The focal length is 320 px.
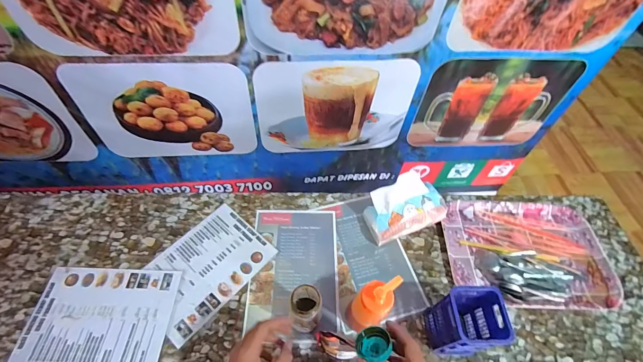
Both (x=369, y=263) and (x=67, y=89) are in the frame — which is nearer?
(x=369, y=263)

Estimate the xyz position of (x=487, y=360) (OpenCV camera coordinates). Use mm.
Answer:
(361, 391, 691)

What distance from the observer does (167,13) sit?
0.844 m

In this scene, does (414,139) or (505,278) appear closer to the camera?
(505,278)

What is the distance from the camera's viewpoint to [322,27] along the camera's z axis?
0.909 meters

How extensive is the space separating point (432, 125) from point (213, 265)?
96.9 centimetres

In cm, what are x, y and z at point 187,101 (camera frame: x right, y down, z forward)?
(-45.1, -26.8, 106.9)

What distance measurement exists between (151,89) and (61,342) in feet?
2.385

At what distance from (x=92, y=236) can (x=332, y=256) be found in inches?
24.13

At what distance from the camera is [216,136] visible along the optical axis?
121.9cm

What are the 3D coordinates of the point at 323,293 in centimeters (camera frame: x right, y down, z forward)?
(0.4, 26.9, 76.2)

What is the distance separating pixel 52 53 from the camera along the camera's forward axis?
0.907 m

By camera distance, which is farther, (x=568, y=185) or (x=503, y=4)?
(x=568, y=185)

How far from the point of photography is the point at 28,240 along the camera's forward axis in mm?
794

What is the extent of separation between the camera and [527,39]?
1001 mm

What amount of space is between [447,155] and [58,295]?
1419mm

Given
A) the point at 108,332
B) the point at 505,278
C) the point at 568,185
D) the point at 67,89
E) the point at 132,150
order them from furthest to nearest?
1. the point at 568,185
2. the point at 132,150
3. the point at 67,89
4. the point at 505,278
5. the point at 108,332

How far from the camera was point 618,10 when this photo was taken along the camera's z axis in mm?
946

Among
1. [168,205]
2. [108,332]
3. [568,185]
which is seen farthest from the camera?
[568,185]

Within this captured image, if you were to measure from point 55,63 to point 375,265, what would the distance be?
1.094 m

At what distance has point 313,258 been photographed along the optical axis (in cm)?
80.5

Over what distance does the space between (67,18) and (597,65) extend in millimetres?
1638

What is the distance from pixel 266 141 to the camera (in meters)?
1.268
